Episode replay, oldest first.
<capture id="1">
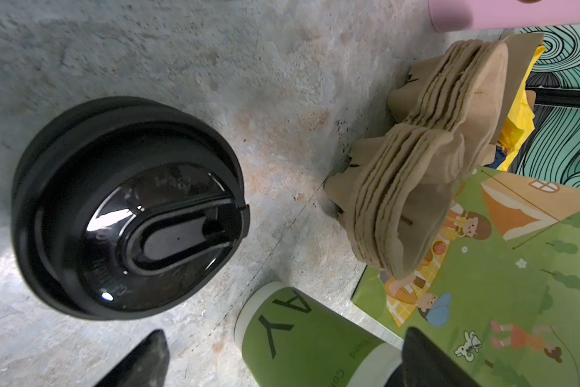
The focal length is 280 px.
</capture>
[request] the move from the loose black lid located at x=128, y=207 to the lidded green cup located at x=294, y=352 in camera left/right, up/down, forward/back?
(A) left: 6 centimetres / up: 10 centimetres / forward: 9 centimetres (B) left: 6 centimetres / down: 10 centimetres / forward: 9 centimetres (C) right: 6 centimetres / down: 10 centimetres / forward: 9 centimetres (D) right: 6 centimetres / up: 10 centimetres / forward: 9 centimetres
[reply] C
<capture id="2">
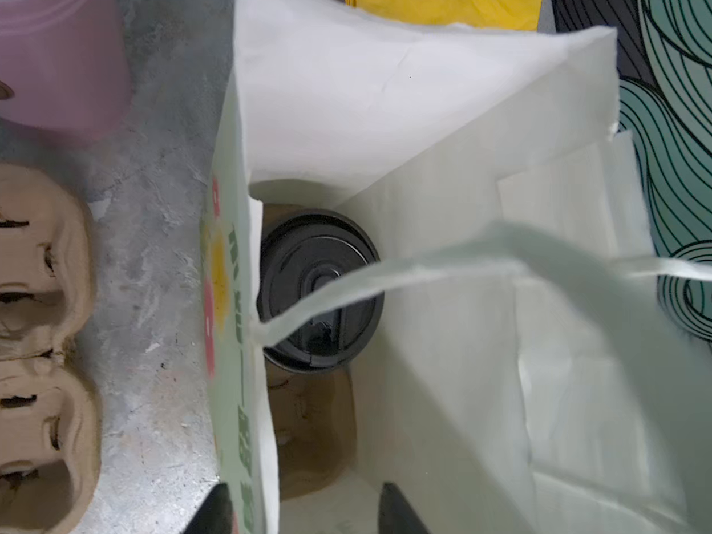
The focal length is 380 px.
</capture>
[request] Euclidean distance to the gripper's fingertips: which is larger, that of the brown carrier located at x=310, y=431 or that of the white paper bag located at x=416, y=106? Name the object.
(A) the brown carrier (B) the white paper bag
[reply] A
